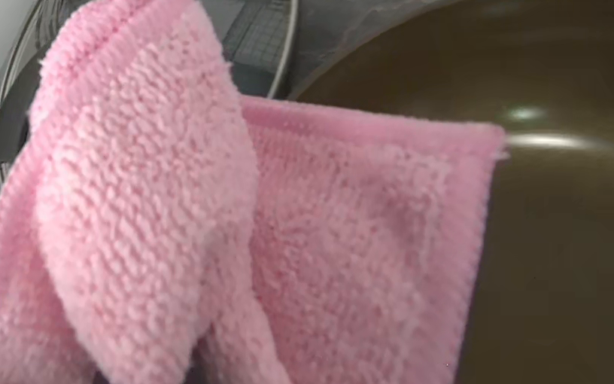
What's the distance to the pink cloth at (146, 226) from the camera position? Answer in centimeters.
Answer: 7.8
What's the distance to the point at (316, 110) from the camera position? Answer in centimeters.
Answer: 12.4
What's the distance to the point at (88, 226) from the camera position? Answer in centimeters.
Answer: 7.5
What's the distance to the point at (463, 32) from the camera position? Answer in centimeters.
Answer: 29.3
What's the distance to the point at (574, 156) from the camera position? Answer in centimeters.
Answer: 31.0
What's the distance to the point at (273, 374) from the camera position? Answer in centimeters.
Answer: 9.2
